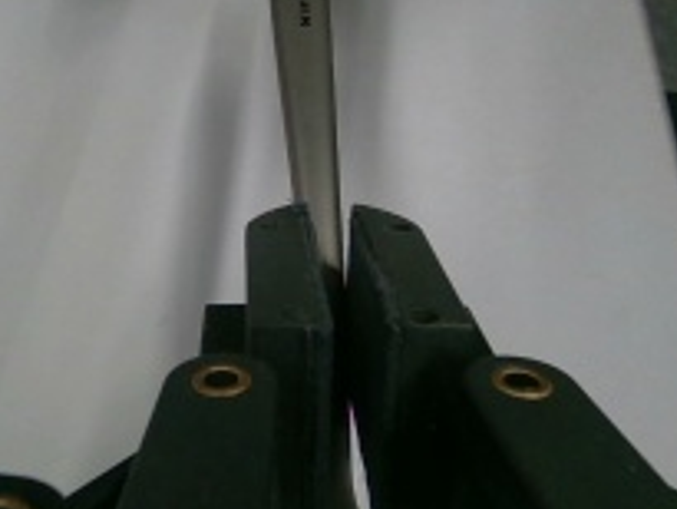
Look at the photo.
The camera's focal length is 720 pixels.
Along the viewing direction, how far away is the utensil handle at x=302, y=8 in centimetres? No need to be exact.
Answer: 14 cm
what's the real distance point x=298, y=269 to the utensil handle at x=302, y=8
[centimetres] No need to be exact.
Answer: 7 cm
Of point x=51, y=57 and point x=298, y=269, which lies nearer to the camera?
Answer: Point x=298, y=269
